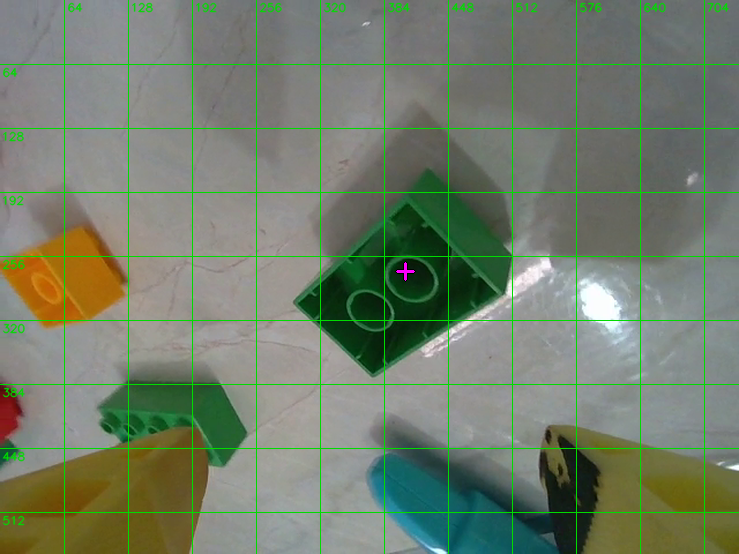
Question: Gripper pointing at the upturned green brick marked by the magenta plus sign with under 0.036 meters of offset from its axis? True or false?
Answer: True

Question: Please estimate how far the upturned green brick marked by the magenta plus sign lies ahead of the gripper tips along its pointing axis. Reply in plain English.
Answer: The upturned green brick marked by the magenta plus sign lies ahead of the gripper tips, along the gripper axis, by 0.038 meters.

